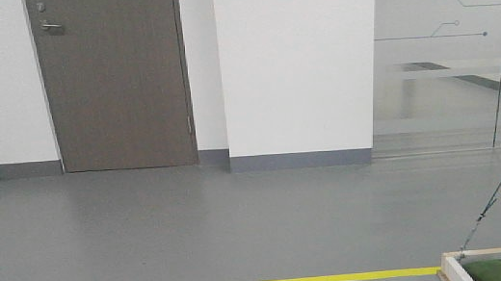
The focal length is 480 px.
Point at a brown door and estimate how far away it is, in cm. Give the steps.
Location: (110, 80)
Opposite edges: (45, 85), (186, 66)
Size in the image = √((186 - 45)² + (85 - 66)²) = 142 px
Actual size ≈ 89.9 cm
Distance from the camera = focal length × actual size / size in the image = 480 × 89.9 / 142 = 303.9 cm
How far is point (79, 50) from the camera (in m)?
3.02
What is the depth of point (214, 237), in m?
2.25
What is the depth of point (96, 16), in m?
2.96
